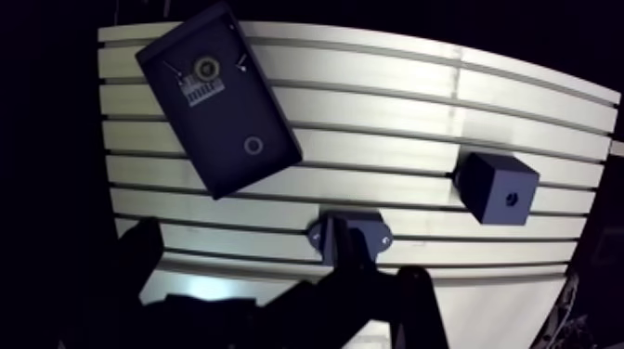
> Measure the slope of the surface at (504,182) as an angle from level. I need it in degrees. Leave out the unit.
1
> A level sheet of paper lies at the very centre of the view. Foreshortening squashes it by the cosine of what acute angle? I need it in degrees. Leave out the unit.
21
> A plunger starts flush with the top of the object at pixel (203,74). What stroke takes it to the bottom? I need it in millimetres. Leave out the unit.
24
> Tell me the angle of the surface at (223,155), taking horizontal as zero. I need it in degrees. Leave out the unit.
2
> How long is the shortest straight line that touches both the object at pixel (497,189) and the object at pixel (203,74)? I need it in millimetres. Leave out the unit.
209
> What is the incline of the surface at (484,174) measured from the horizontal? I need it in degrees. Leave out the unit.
85
